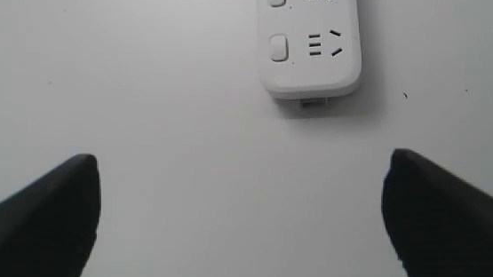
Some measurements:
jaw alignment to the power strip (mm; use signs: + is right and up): [+48, +4]
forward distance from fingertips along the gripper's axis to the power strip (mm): 200
